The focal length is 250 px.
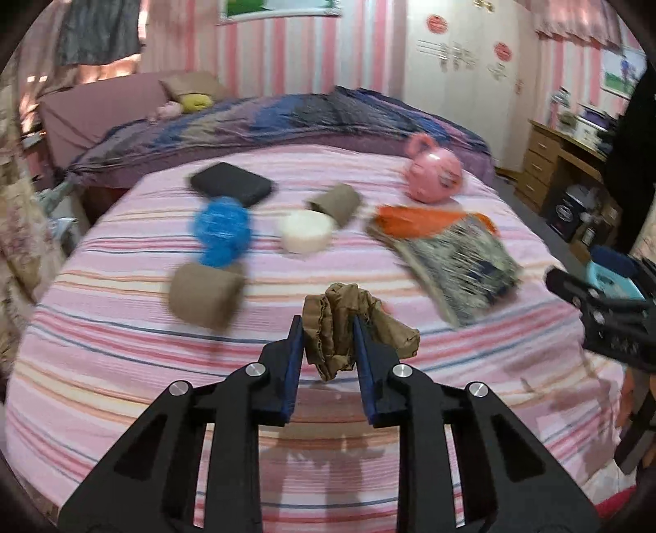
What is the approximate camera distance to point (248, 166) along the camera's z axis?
40.1 cm

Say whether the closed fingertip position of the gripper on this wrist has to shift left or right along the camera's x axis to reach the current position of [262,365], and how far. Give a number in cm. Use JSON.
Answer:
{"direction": "left", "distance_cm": 2.1}

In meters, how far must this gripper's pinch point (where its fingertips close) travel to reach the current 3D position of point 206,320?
0.087

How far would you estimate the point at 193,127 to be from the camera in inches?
33.81

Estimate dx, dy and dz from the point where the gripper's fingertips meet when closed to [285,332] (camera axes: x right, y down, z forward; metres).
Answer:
(-0.030, 0.017, 0.048)

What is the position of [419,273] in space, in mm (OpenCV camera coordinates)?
(80, 11, 212)

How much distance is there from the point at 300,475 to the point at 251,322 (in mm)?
116

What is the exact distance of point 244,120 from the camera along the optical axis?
0.863 m

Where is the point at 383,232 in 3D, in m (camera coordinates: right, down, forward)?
(0.062, -0.031, 0.273)

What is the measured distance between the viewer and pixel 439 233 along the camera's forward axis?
23.5 cm

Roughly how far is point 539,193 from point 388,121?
1.621m

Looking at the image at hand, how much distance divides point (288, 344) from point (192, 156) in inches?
38.01

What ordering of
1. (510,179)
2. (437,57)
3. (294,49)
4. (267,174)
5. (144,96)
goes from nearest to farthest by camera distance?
(267,174) → (144,96) → (437,57) → (294,49) → (510,179)

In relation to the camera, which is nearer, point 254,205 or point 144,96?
point 254,205

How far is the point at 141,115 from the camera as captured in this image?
4.343ft

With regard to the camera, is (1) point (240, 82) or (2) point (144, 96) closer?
(2) point (144, 96)

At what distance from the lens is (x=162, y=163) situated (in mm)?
805

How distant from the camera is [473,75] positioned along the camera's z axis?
1.590 m

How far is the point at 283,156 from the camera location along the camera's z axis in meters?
0.426

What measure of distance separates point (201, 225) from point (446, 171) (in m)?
0.309

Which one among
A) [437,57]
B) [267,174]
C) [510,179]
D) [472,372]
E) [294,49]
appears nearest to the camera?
[472,372]

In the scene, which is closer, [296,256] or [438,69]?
[296,256]

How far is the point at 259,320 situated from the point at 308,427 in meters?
0.089

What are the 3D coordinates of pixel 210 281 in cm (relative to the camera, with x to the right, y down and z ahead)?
(-8.4, 1.5, 16.8)

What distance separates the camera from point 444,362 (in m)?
0.159

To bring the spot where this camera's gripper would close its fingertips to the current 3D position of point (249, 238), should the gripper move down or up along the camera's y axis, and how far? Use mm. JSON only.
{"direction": "up", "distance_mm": 57}

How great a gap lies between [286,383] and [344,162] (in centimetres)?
40.0
